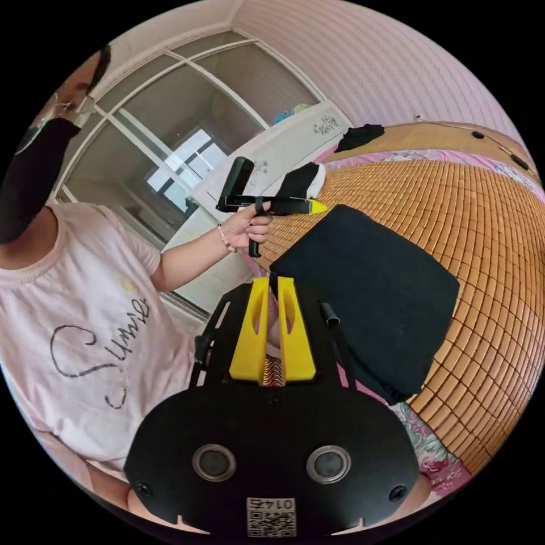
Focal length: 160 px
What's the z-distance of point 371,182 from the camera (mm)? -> 527 mm.
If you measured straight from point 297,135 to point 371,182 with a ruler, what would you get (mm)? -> 1023 mm.
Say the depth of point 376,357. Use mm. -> 221 mm.
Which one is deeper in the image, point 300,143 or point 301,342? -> Point 300,143.
